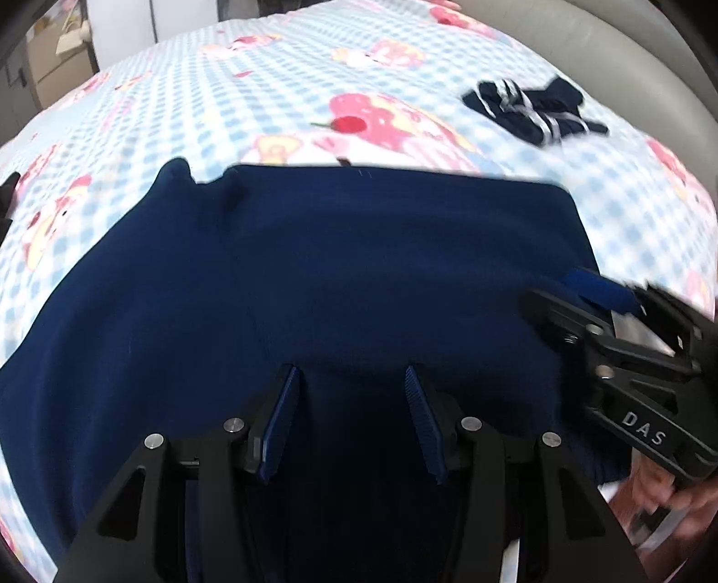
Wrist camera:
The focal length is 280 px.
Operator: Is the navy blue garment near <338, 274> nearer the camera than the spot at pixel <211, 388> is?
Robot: no
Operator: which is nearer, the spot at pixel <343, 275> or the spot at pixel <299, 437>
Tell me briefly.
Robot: The spot at pixel <299, 437> is closest.
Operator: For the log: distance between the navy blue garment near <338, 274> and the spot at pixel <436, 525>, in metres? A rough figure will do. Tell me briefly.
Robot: It's about 0.12 m.
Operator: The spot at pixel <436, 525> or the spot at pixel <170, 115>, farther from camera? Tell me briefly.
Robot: The spot at pixel <170, 115> is the farther one.
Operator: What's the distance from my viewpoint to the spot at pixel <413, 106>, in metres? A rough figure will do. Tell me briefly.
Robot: That's 0.25 m.
